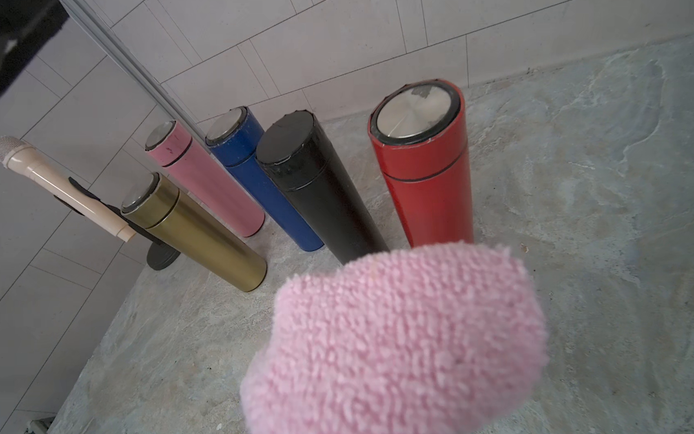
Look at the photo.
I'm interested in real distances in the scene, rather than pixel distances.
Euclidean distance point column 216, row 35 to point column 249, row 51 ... 0.070 m.
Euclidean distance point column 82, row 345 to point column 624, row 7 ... 1.160 m.
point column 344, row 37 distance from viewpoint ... 0.518 m.
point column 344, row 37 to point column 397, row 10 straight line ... 0.097 m.
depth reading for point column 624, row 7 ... 0.424 m.
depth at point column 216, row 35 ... 0.560 m.
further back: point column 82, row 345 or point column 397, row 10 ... Point column 82, row 345.
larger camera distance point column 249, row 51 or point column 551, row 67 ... Point column 249, row 51.
